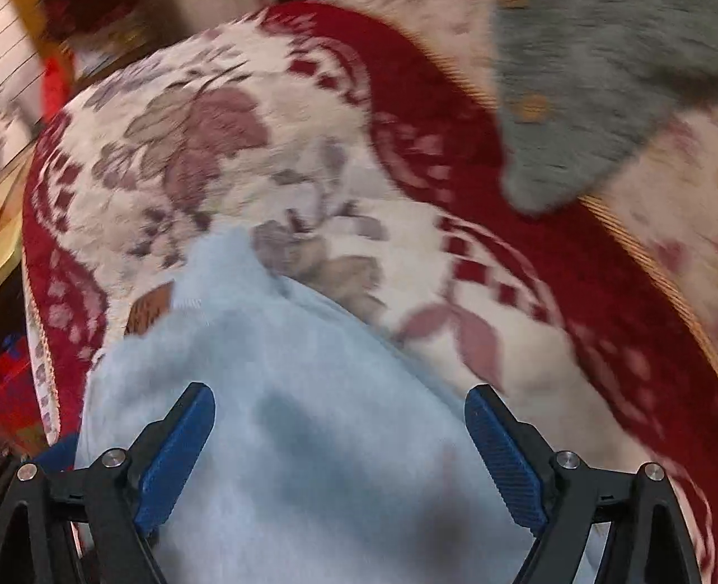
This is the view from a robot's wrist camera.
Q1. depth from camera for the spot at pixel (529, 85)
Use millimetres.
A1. 232

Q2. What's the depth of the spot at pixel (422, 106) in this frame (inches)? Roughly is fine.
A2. 12

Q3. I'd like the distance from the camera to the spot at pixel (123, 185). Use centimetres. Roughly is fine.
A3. 25

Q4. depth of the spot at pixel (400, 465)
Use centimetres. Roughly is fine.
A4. 12

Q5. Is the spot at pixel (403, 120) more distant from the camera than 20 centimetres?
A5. Yes

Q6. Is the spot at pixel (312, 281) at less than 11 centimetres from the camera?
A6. No

